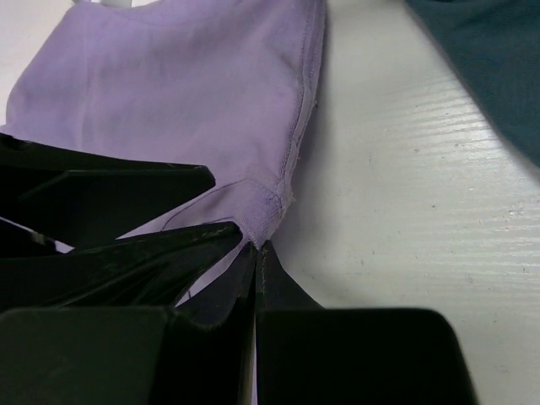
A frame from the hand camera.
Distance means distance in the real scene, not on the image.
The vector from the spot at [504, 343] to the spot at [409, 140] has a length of 4.0 inches.
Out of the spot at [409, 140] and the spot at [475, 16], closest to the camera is the spot at [475, 16].
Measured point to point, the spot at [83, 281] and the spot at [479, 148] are 6.6 inches apart.
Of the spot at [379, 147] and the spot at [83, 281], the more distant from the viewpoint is the spot at [379, 147].
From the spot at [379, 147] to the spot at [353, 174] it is 0.8 inches.
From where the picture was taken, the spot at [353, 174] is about 7.3 inches away.
